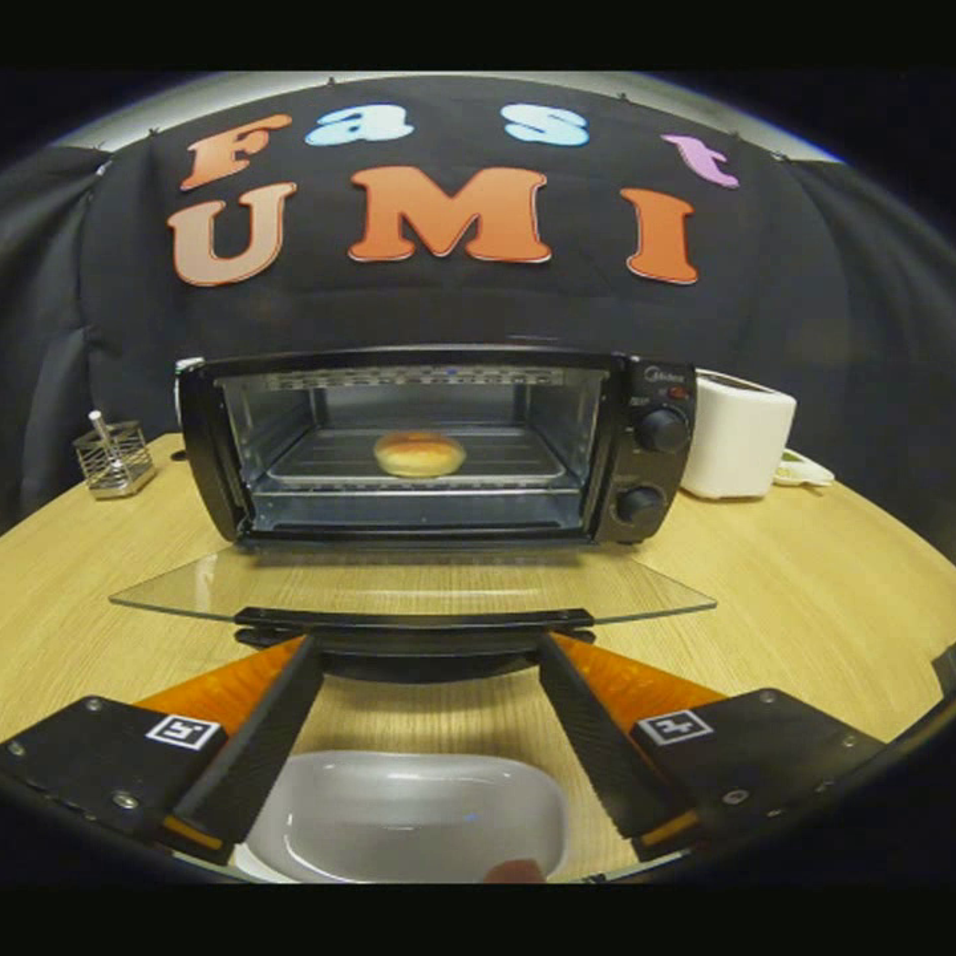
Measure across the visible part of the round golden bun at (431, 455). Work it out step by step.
Real span ≈ 6.9 cm
Opposite edges: (375, 455), (465, 455)
Apparent span = 465 − 375 = 90 px
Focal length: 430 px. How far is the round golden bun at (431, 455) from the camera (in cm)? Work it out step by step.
Distance = focal length × real span ÷ apparent span = 430 × 6.9 ÷ 90 = 33.0 cm
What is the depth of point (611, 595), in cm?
27.9
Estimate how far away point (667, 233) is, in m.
0.659
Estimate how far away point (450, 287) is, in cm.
76.2
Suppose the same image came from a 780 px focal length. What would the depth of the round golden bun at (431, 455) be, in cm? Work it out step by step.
Distance = focal length × real span ÷ apparent span = 780 × 6.9 ÷ 90 = 59.8 cm
